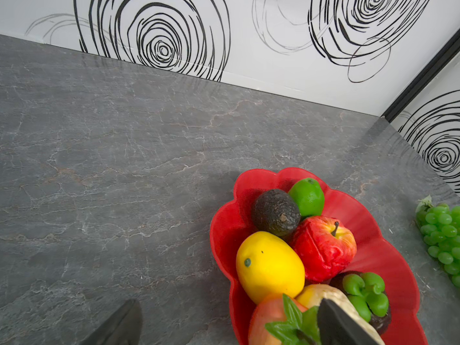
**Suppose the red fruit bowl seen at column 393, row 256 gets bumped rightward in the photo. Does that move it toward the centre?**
No.

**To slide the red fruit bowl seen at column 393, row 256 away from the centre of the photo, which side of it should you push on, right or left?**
Left.

